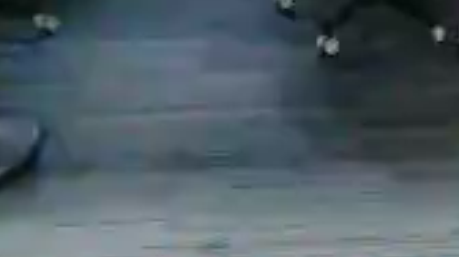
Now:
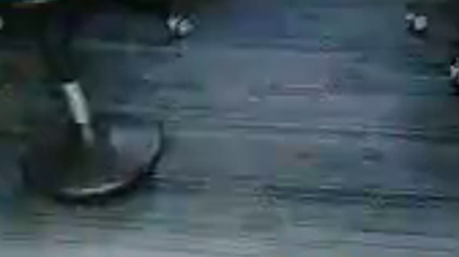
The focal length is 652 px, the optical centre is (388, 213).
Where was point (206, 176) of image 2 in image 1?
[90, 156]
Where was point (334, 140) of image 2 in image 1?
[214, 113]
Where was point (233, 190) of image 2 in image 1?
[120, 166]
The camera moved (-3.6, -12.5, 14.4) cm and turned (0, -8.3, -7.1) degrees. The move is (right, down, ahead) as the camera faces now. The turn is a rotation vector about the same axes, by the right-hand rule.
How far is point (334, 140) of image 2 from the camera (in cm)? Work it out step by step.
In image 1: (214, 113)
Lens distortion: small
Corrected for the turn = (214, 113) rotated by (0, 8.3, 7.1) degrees = (325, 101)
Parallax in y = 101 - 140 = -39 px
Pixels from centre = 101 - 213 = -112 px
Depth = (focal length * move down - pixels from centre * move ahead) / parallax = (652 * (-12.5) - (-112) * 14.4) / (-39) = (-8150 - (-1612.8)) / (-39) = -6537.2 / (-39) = 167.6 cm
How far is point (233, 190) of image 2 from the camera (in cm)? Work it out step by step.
In image 1: (120, 166)
Lens distortion: small
Corrected for the turn = (120, 166) rotated by (0, 8.3, 7.1) degrees = (232, 143)
Parallax in y = 143 - 190 = -47 px
Pixels from centre = 143 - 213 = -70 px
Depth = (focal length * move down - pixels from centre * move ahead) / parallax = (652 * (-12.5) - (-70) * 14.4) / (-47) = (-8150 - (-1008)) / (-47) = -7142 / (-47) = 152.0 cm
